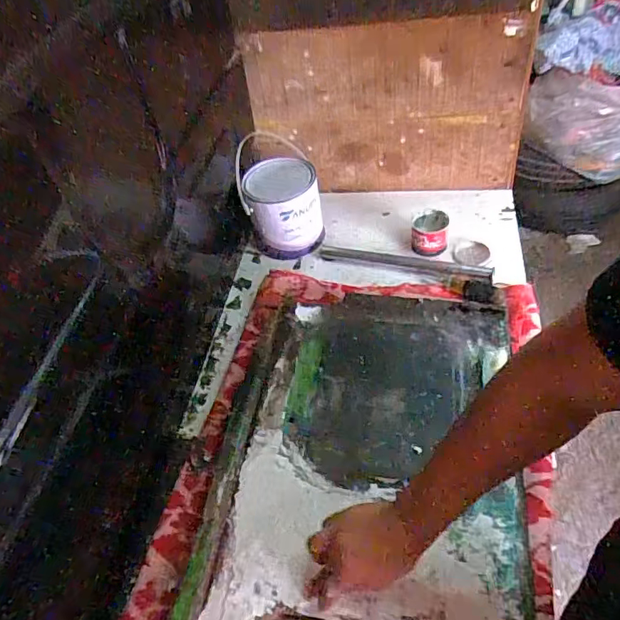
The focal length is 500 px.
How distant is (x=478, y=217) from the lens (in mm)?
1018

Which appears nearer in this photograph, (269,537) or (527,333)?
(269,537)

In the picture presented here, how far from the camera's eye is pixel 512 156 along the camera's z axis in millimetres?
1005

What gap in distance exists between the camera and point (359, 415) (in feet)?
2.290

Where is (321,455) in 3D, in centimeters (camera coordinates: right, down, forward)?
(1.5, 19.4, 66.1)

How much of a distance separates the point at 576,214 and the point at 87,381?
5.359ft

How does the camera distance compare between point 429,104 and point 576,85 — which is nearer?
point 429,104

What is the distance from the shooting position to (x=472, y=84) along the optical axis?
893 millimetres

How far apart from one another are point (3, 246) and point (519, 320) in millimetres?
824

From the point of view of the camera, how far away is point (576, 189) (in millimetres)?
1631

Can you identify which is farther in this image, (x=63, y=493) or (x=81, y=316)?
(x=81, y=316)

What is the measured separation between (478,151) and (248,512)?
81.0 centimetres

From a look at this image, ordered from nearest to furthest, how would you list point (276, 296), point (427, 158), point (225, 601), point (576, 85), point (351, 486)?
point (225, 601)
point (351, 486)
point (276, 296)
point (427, 158)
point (576, 85)

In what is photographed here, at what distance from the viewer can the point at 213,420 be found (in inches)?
30.27

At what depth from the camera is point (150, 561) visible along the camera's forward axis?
25.50 inches

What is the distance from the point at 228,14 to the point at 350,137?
0.318 metres

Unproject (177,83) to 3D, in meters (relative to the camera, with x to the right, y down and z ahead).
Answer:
(-0.255, -0.436, 0.955)

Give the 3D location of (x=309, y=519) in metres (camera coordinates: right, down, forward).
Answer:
(0.000, 0.254, 0.600)

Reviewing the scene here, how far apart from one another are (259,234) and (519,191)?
109.0cm

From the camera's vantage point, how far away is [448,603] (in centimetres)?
53.2

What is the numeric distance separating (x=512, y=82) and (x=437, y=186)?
9.78 inches

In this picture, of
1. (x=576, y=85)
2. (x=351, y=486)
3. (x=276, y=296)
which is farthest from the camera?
(x=576, y=85)

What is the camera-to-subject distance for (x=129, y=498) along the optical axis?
27.00 inches
